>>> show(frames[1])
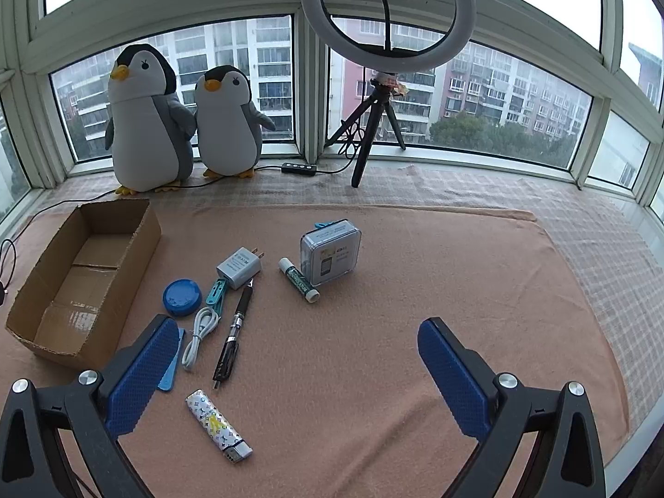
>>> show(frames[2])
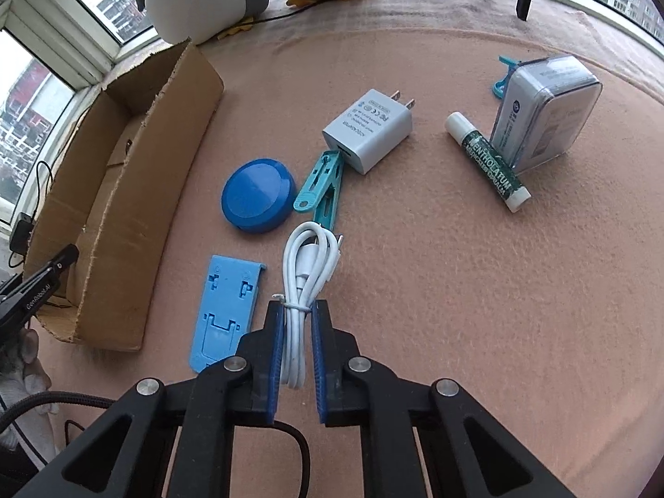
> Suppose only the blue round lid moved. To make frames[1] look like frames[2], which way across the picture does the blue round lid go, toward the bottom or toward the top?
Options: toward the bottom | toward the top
toward the top
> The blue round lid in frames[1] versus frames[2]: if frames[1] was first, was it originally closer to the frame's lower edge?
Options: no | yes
yes
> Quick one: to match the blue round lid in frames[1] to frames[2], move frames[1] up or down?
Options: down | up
up
